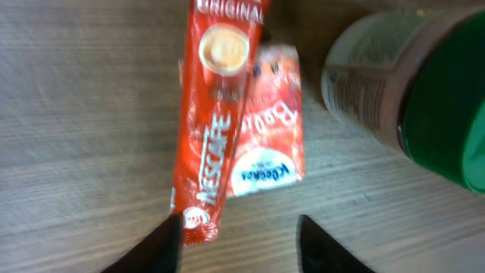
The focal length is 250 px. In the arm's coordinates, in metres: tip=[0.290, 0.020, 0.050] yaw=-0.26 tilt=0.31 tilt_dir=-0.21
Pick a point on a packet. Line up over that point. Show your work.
Packet: at (224, 29)
Where the gripper would land: (224, 189)
Offset right in the image: about 0.001 m
Offset up in the image: about 0.070 m
Image right, in the arm's axes = (cos(yaw), sin(yaw)) = (cos(-0.26), sin(-0.26)) = (0.966, -0.257)
Image up, in the arm's axes = (-sin(yaw), cos(yaw)) = (0.257, 0.966)
Move = offset right * image right + offset up * image up = 0.001 * (0.966, -0.257) + 0.070 * (0.257, 0.966) = (0.019, 0.067) m
Goal = tip + move = (0.290, 0.020) + (0.019, 0.067) = (0.309, 0.087) m
Distance to move = sqrt(0.019^2 + 0.067^2) = 0.070 m
Already lined up (within 0.02 m)? 0.070 >= 0.02, so no
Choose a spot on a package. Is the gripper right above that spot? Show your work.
Package: at (268, 167)
Where the gripper would land: (224, 189)
Offset right in the image: about 0.022 m
Offset up in the image: about 0.009 m
Image right, in the arm's axes = (cos(yaw), sin(yaw)) = (cos(-0.26), sin(-0.26)) = (0.966, -0.257)
Image up, in the arm's axes = (-sin(yaw), cos(yaw)) = (0.257, 0.966)
Move = offset right * image right + offset up * image up = 0.022 * (0.966, -0.257) + 0.009 * (0.257, 0.966) = (0.024, 0.003) m
Goal = tip + move = (0.290, 0.020) + (0.024, 0.003) = (0.314, 0.023) m
Distance to move = sqrt(0.024^2 + 0.003^2) = 0.024 m
Lined up (within 0.02 m)? 0.024 >= 0.02, so no
